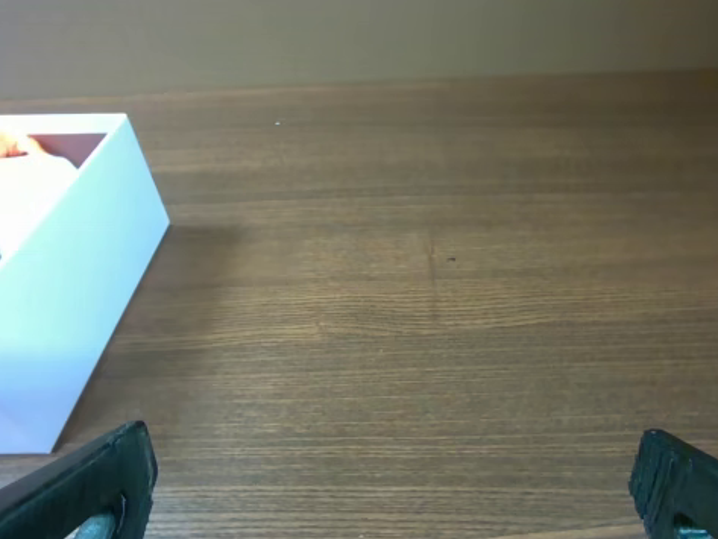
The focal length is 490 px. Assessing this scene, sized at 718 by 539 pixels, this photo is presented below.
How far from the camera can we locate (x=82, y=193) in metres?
0.290

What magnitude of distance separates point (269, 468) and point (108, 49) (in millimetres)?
520

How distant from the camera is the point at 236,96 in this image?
0.575 metres

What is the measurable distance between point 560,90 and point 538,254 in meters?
0.301

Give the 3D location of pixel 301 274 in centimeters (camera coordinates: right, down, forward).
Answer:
(-3.9, 0.3, 35.0)

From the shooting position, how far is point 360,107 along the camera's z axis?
1.770 ft

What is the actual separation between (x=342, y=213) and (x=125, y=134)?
16.0 cm

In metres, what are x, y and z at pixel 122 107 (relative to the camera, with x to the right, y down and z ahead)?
(-0.260, -0.180, 0.565)

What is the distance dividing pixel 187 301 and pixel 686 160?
447 mm

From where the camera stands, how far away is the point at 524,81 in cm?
57.4

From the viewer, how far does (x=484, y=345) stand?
0.294 metres

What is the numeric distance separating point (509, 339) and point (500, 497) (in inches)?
3.83

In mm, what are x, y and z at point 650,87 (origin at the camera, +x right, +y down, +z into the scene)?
(346, -216, 551)

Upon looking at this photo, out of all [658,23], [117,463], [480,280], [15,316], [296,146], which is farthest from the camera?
[658,23]

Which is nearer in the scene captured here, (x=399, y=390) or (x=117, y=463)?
(x=117, y=463)

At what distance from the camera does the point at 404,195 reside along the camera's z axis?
1.358 ft

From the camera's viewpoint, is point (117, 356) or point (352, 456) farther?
point (117, 356)

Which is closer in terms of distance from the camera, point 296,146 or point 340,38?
point 296,146

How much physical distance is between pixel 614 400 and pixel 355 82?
464 mm

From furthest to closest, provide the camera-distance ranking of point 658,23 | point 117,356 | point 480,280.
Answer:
point 658,23, point 480,280, point 117,356

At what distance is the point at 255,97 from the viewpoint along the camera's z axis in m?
0.570

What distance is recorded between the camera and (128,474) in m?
0.088

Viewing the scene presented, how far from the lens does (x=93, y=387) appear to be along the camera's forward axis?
0.291m
